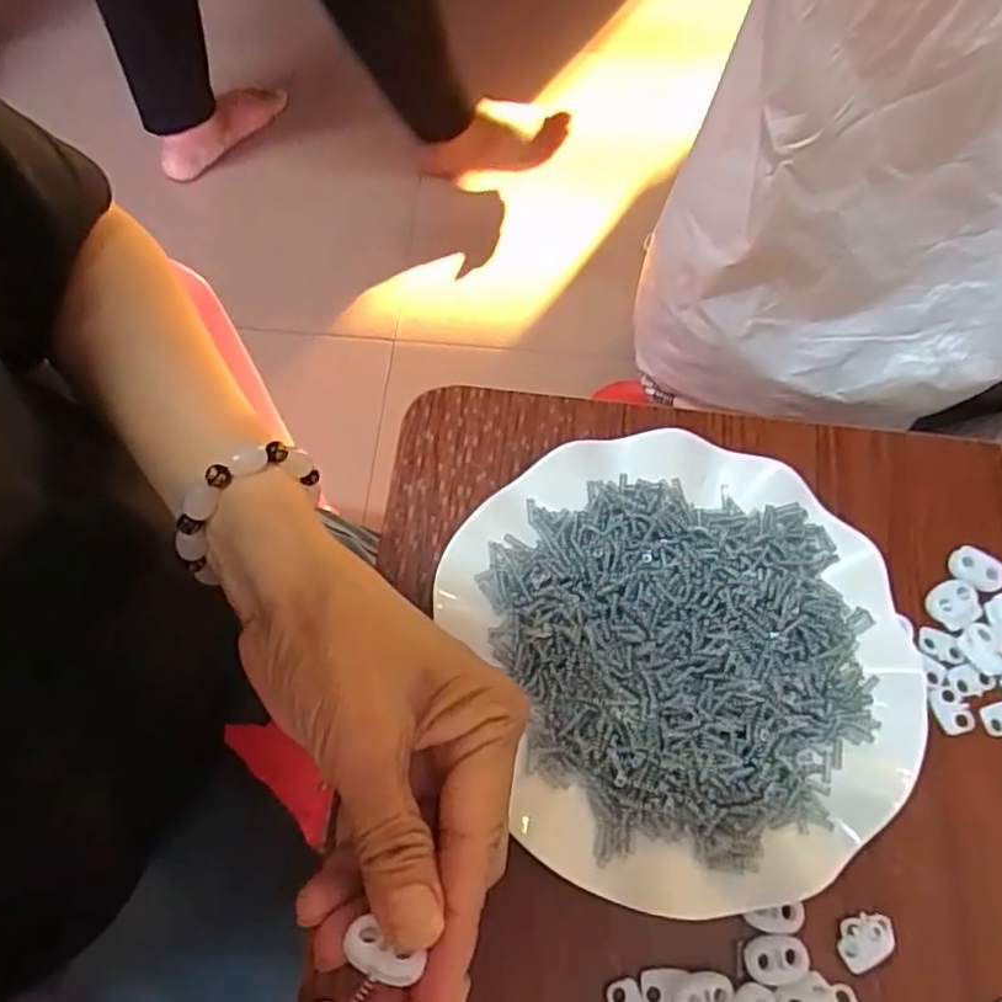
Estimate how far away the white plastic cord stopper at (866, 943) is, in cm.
27.0
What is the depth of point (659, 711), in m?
0.291
